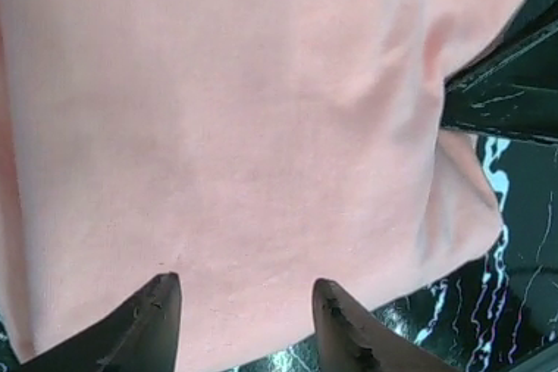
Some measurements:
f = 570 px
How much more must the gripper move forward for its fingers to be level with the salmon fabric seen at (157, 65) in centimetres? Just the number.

6.1

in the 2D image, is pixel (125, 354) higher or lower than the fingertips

lower

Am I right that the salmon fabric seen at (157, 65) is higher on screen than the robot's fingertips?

yes

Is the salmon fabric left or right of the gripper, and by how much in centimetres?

left 2.6

